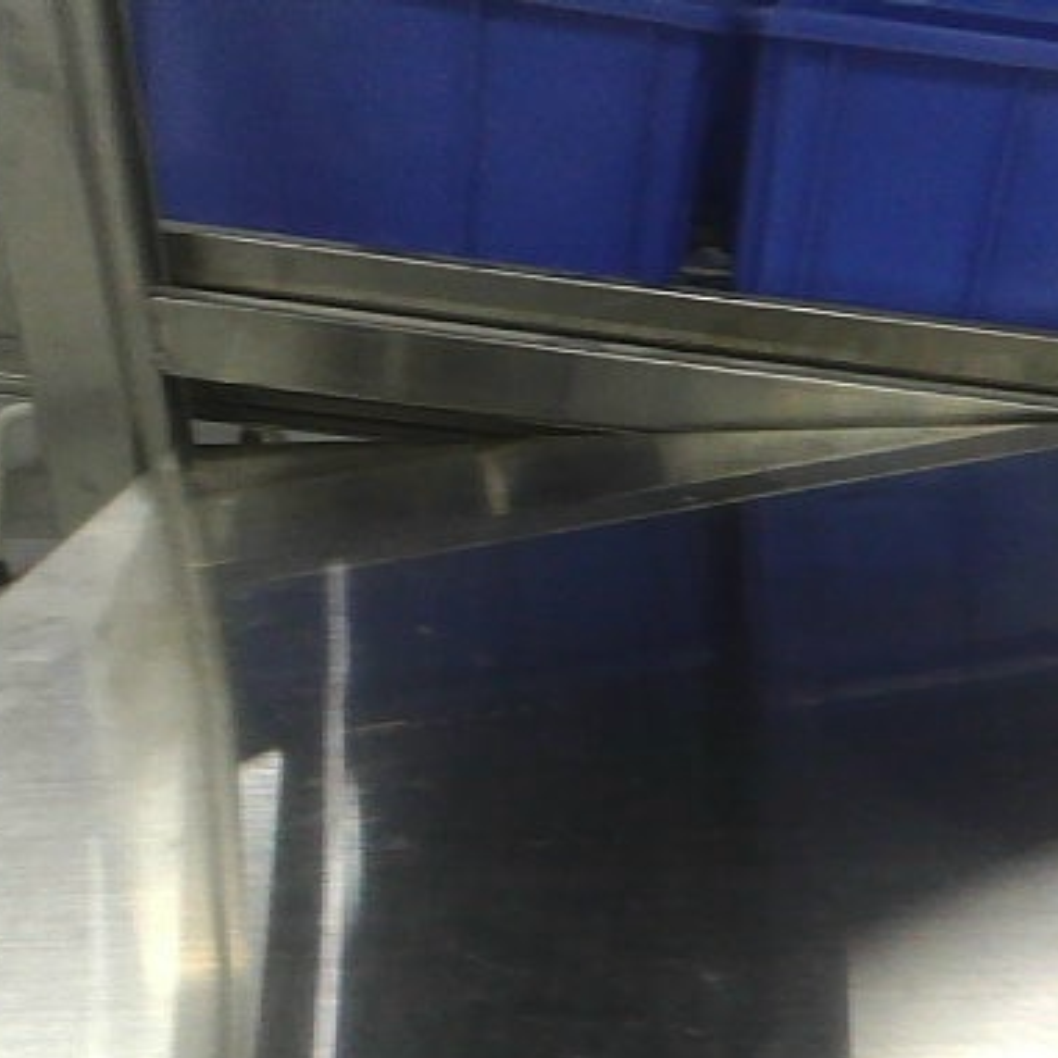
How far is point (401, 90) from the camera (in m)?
0.805
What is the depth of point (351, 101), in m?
0.806
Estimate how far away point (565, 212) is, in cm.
83.5
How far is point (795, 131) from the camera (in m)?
0.757
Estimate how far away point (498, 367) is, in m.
0.707
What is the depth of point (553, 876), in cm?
33.8
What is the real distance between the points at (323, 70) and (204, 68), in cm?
6.8
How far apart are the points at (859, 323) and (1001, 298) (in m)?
0.091
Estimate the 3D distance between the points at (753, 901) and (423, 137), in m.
0.636
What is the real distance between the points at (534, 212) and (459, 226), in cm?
4.7
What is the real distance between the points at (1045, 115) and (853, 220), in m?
0.115
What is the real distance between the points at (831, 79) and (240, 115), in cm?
35.3
